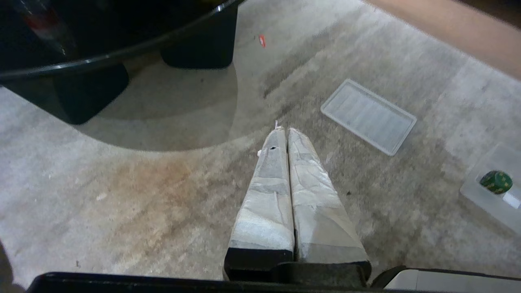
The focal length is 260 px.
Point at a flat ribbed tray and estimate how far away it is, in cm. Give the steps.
Position in the image: (368, 116)
Edges: (333, 92), (405, 138)
Span in the image = sqrt((405 - 333)**2 + (138 - 92)**2) = 85 px
Real span ~ 27.6 cm
Depth = focal length * real span / span in the image = 260 * 27.6 / 85 = 84.4 cm
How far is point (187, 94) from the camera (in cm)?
90.2
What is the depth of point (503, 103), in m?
0.902
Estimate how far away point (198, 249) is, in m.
0.665
